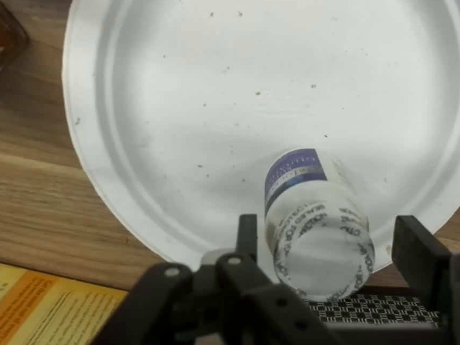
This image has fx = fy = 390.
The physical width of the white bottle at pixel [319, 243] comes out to 0.040m.
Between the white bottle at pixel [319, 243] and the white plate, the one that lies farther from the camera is the white plate.
